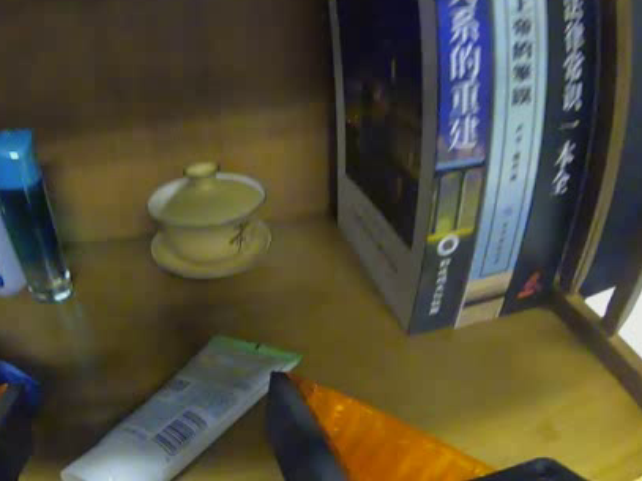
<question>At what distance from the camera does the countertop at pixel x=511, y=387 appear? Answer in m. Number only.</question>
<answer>0.288</answer>
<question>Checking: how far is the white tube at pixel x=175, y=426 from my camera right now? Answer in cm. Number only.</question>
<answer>22.6</answer>
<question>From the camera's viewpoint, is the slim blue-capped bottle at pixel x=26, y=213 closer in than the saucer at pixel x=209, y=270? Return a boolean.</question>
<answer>True</answer>
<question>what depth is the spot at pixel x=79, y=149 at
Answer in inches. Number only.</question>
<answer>15.3</answer>
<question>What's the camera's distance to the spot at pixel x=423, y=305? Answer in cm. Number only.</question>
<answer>32.1</answer>
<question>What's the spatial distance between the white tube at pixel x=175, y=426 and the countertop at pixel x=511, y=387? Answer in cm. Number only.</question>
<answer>19.4</answer>
